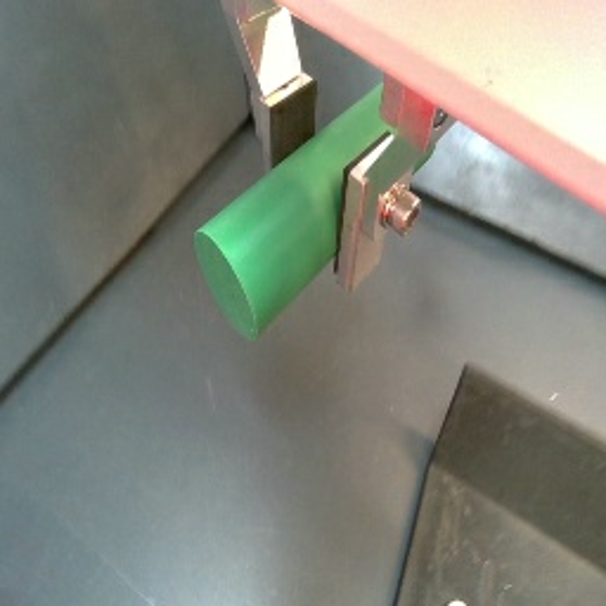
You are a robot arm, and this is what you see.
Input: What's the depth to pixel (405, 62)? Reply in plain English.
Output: The distance between the lens and pixel (405, 62) is 6.9 centimetres.
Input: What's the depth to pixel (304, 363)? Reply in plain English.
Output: The distance between the lens and pixel (304, 363) is 21.4 centimetres.
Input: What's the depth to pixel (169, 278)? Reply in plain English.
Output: The distance between the lens and pixel (169, 278) is 24.0 centimetres.
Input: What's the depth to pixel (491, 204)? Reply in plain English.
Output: The distance between the lens and pixel (491, 204) is 26.1 centimetres.
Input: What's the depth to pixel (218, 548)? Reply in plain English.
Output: The distance between the lens and pixel (218, 548) is 16.6 centimetres.
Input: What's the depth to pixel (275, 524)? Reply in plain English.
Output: The distance between the lens and pixel (275, 524) is 17.2 centimetres.
